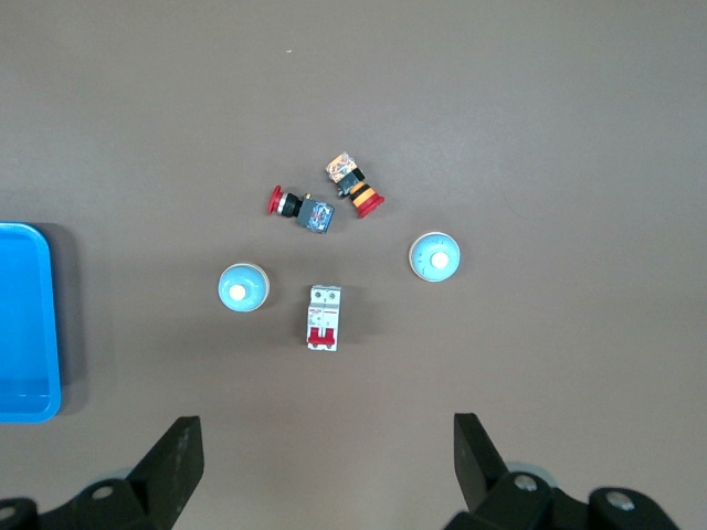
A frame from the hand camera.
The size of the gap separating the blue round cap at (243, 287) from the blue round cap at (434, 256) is 18 cm.
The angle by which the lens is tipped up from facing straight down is 9°.
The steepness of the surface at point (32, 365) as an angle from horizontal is 1°.
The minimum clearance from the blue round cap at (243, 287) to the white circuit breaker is 6 cm.
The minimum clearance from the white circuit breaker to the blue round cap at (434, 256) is 9 cm.
